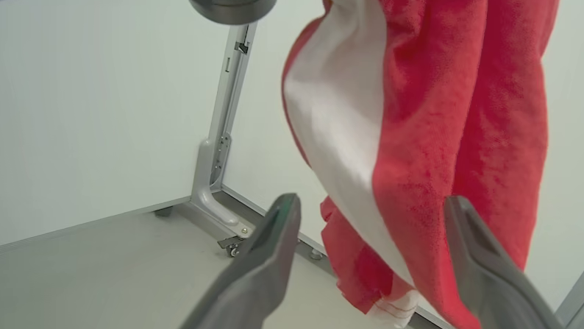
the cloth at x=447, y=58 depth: 4.5 in.
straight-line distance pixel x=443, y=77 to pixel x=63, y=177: 31.0 in.
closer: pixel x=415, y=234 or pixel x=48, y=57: Pixel x=415, y=234.
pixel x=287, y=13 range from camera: 35.9 in.
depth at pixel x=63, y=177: 29.3 in.
